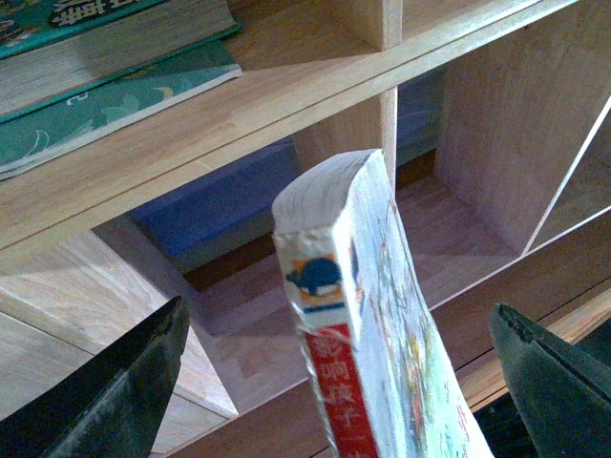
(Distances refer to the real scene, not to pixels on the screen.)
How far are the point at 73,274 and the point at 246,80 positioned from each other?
0.874 ft

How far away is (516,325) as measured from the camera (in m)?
0.091

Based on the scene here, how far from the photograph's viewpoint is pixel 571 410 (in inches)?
2.97

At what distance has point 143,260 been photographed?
2.048ft

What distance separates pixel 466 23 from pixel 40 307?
40.3cm

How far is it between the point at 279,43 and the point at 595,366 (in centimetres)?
30.0

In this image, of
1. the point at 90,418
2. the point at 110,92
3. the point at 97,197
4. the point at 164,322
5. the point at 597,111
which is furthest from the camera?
the point at 597,111

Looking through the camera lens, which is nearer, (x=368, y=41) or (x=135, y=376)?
(x=135, y=376)

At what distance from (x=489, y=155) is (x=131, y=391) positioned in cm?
76.3

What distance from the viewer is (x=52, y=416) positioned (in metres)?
0.061

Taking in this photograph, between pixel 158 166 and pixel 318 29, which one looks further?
pixel 318 29

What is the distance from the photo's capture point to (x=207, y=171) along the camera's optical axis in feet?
0.904

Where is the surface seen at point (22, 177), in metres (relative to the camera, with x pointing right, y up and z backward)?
(-0.195, 0.039, -0.261)

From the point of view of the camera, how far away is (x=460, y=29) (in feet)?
0.933

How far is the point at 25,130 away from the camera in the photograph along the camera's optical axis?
0.281 meters

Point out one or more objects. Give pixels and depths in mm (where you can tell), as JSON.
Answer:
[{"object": "thin paperback", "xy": [368, 315]}, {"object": "shelf", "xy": [238, 115], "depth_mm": 258}]

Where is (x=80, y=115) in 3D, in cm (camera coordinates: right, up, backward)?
(-16.6, 8.8, -28.0)

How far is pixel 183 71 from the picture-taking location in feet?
0.960
